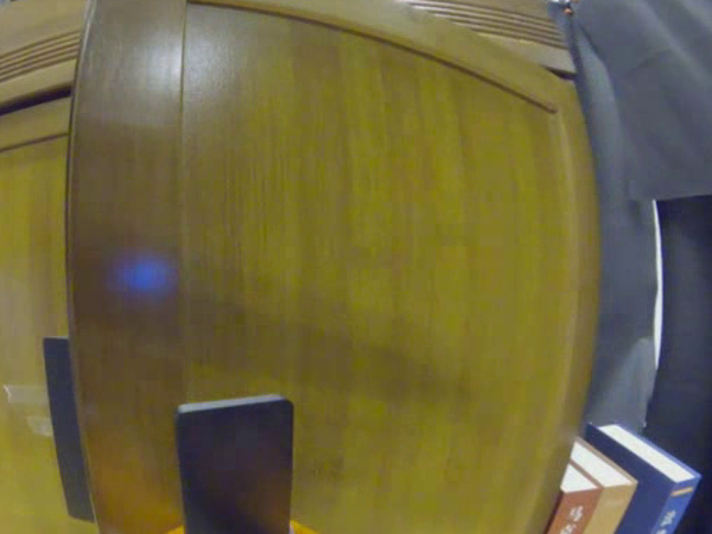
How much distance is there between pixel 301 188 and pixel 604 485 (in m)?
0.26

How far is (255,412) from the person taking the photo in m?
0.10

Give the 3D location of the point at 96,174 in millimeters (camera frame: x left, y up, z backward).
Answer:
(71, 34, -112)

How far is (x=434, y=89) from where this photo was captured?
17.8cm

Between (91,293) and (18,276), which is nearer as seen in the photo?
(91,293)

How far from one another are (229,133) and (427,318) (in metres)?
0.10

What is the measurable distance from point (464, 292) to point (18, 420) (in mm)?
209

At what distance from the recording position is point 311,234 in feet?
0.50

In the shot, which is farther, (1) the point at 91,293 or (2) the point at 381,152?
(2) the point at 381,152

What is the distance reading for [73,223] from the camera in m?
0.11

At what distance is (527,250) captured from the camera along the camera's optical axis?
0.626 feet

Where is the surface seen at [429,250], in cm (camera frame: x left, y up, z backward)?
(-2.9, 0.8, -17.2)

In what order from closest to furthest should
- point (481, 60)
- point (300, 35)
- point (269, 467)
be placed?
point (269, 467) → point (300, 35) → point (481, 60)

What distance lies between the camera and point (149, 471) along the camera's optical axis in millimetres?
111

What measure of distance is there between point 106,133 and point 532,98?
0.19 meters

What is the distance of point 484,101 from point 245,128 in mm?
110

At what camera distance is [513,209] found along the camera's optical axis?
18.9cm

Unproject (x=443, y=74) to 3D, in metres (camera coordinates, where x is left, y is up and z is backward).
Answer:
(-0.043, 0.097, -0.181)

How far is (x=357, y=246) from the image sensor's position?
0.523ft

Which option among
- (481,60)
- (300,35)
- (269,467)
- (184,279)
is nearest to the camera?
(269,467)

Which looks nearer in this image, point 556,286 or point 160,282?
point 160,282

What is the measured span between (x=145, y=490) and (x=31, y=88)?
206 mm

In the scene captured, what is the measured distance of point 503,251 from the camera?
0.19 m
